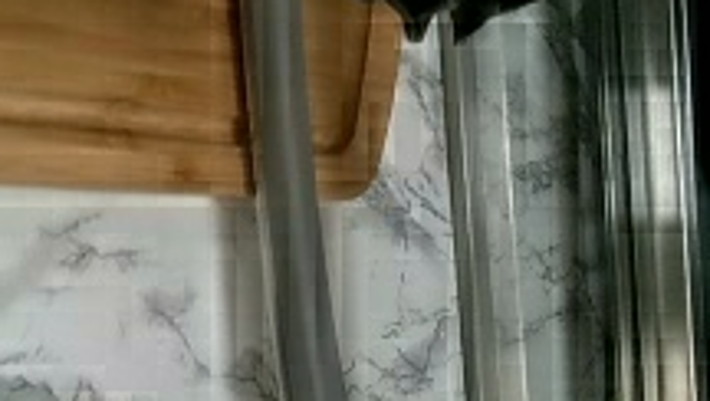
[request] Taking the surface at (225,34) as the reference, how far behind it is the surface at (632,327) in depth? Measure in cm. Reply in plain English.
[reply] Depth difference is 13.6 cm.
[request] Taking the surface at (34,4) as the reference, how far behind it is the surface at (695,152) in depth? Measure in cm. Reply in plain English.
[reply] Depth difference is 16.4 cm.
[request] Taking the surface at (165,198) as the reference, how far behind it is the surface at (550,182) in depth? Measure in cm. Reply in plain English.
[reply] Depth difference is 13.8 cm.
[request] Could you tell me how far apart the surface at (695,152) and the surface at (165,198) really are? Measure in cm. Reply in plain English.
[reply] About 22.1 cm.
